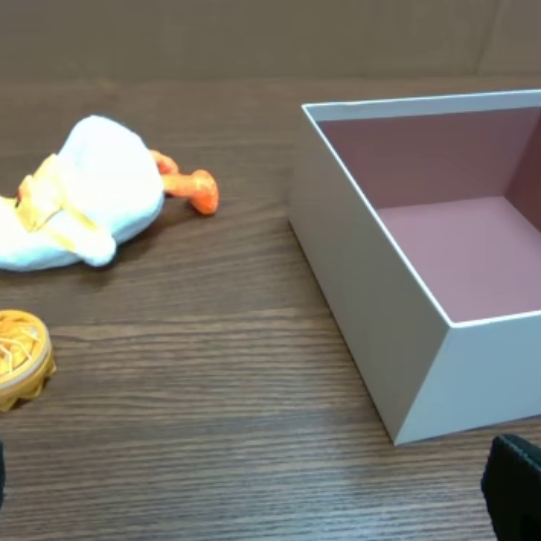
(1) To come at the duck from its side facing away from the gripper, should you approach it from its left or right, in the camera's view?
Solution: left
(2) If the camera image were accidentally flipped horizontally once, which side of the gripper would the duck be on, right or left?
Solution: right
